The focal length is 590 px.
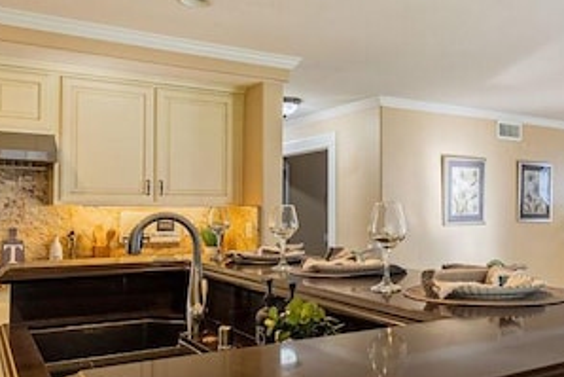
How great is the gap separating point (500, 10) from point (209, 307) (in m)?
2.29

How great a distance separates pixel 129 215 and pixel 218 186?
0.66 metres

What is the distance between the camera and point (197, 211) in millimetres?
4588

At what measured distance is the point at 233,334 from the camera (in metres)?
1.98

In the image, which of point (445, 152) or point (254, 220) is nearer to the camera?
point (254, 220)

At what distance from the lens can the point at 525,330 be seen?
0.89 m

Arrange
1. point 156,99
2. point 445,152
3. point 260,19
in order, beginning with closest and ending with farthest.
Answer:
1. point 260,19
2. point 156,99
3. point 445,152

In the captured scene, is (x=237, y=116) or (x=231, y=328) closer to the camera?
(x=231, y=328)

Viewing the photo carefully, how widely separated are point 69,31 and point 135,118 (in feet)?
2.28

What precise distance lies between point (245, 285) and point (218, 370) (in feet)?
3.91

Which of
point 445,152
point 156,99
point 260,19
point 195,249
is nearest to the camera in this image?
point 195,249

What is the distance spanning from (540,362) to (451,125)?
5485mm

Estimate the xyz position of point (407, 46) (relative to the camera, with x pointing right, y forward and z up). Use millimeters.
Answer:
(856, 3970, 937)

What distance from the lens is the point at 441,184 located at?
5.80 metres

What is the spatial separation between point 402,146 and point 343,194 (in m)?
0.78

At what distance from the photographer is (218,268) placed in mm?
2239

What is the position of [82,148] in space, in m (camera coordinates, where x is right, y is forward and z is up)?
(-1.25, 4.04, 0.23)

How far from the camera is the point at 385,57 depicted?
168 inches

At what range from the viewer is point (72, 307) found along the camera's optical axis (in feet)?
8.09

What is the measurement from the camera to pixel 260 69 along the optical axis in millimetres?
4317

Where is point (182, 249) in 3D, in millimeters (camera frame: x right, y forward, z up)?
(-722, 4537, -470)

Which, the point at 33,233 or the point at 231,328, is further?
the point at 33,233

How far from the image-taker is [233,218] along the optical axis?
4.63 metres
